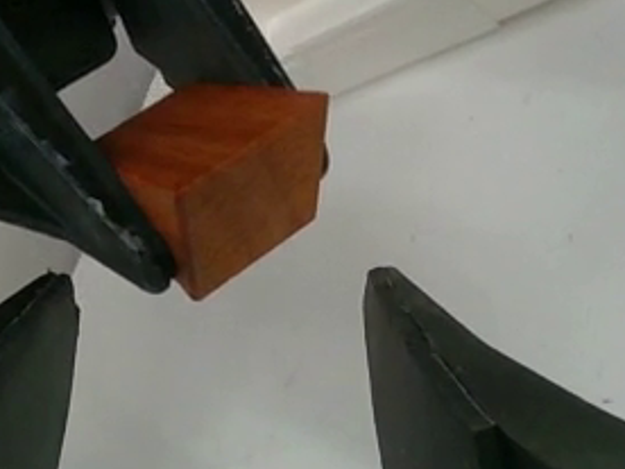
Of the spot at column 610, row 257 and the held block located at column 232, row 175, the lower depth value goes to the held block located at column 232, row 175.
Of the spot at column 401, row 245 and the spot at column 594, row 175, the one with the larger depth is the spot at column 401, row 245.
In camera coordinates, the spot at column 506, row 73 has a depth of 18 inches.
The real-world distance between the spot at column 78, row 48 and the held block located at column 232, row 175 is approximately 4 inches.
